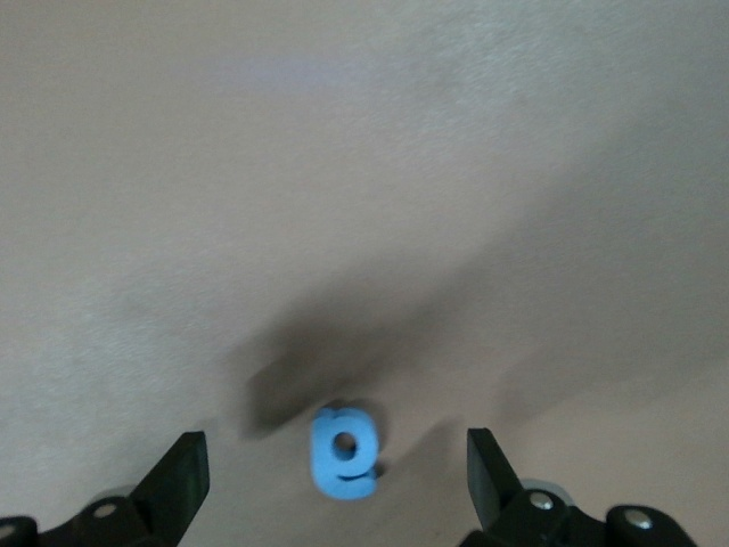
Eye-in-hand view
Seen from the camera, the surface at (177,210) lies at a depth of 16 centimetres.
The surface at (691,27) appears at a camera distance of 14 centimetres.
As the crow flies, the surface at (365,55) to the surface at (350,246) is 6 centimetres.
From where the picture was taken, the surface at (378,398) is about 17 centimetres away.
